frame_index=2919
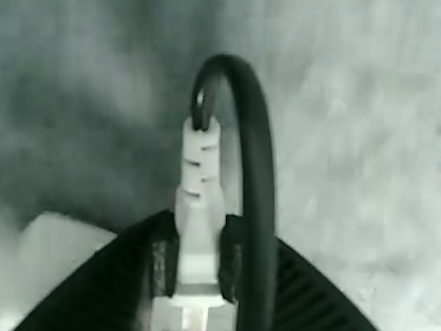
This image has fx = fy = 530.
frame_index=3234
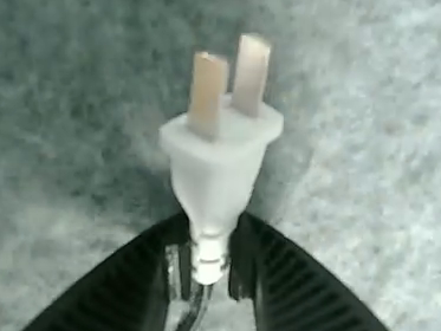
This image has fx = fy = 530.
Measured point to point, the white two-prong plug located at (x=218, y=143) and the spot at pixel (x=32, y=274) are 2 inches apart.
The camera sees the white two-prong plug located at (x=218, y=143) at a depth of 4 inches.
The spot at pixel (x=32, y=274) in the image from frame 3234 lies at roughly 5 inches from the camera.
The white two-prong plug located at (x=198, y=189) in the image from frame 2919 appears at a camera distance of 4 inches.
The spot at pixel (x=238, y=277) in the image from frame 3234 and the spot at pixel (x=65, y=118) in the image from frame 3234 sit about 2 inches from each other.
